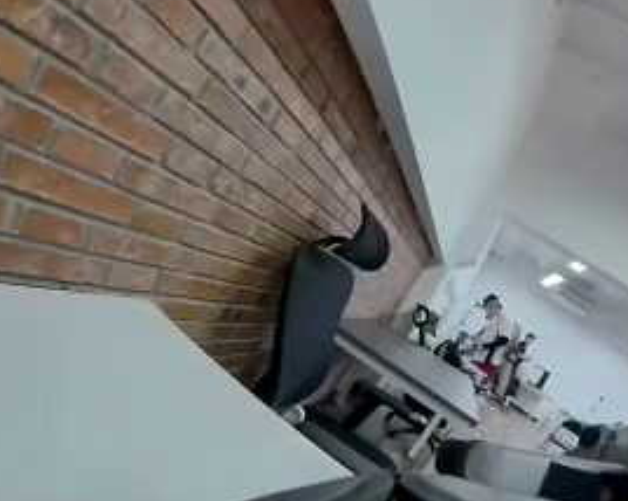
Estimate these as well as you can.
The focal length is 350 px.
From the lens, the point at [127, 476] is about 31.5 centimeters away.
The point at [408, 310] sits deeper in the scene than the point at [591, 492], by 284.8 centimeters.
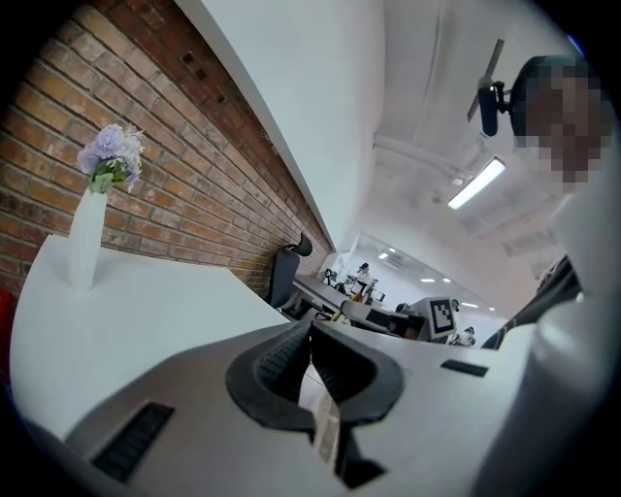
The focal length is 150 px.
From the lens, the point at [279, 245] is about 123.6 centimeters away.
The point at [377, 157] sits deeper in the scene than the point at [269, 231], by 124.4 centimeters.
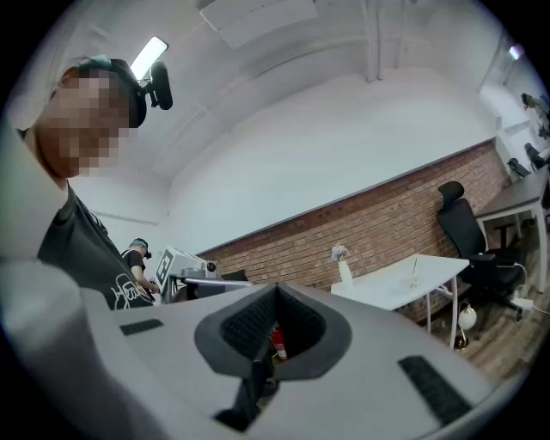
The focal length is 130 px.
From the lens, the point at [267, 136] is about 147.2 centimeters away.
The point at [243, 259] sits deeper in the scene than the point at [345, 273], by 63.0 centimeters.
